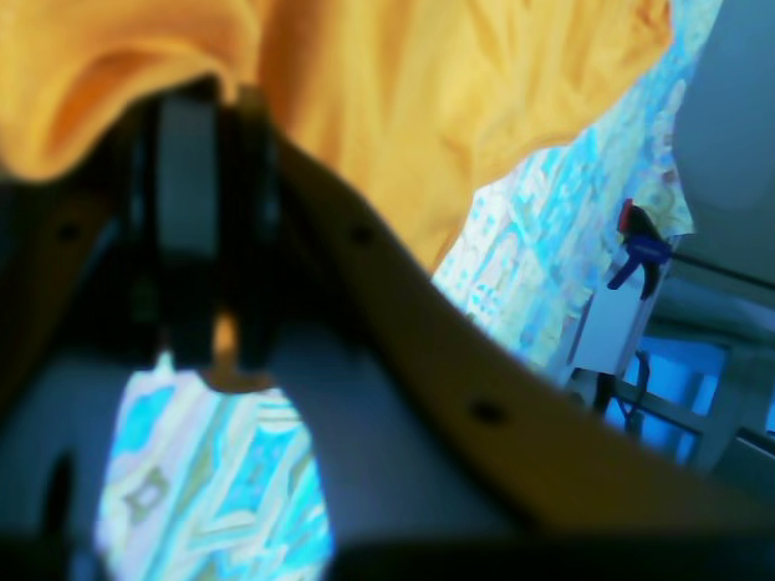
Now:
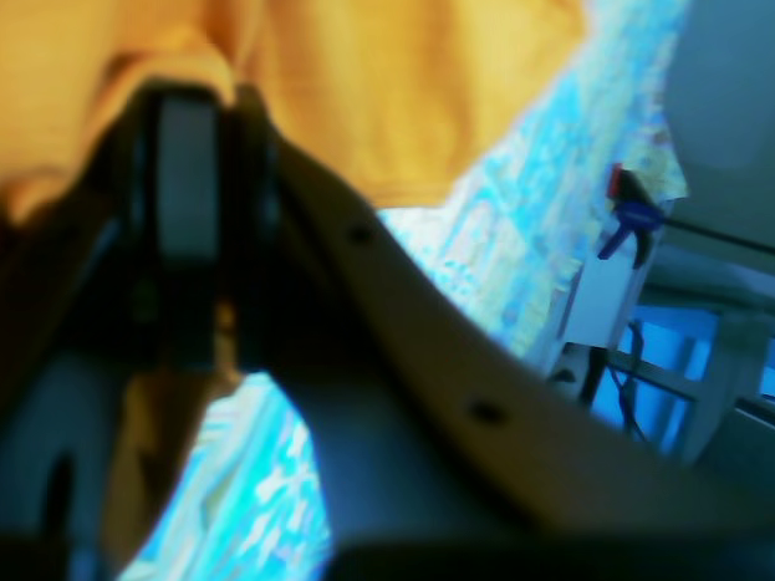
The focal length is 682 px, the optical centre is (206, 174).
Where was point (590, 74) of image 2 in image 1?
[606, 120]
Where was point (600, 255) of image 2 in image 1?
[610, 285]
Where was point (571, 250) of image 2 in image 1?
[583, 279]
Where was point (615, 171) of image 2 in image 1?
[626, 206]
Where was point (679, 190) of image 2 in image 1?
[686, 227]
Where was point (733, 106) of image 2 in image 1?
[738, 149]
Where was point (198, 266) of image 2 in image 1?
on the gripper
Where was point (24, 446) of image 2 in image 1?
on the gripper
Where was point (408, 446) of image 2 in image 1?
on the gripper
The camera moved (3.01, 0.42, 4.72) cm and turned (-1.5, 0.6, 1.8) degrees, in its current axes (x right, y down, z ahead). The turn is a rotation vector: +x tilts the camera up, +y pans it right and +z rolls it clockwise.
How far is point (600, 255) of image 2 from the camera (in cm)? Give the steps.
In image 1: (610, 285)
Lens distortion: small
With the camera's turn undone = (610, 285) rotated by (1.5, -0.6, -1.8) degrees = (602, 254)
Shift in x = 602 - 600 = 2 px, too small to triangulate
Depth by eye ≈ 72.1 cm
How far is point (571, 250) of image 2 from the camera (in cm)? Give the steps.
In image 1: (583, 279)
Lens distortion: small
With the camera's turn undone = (583, 279) rotated by (1.5, -0.6, -1.8) degrees = (575, 249)
Shift in x = 575 - 571 = 4 px, too small to triangulate
Depth by eye ≈ 61.2 cm
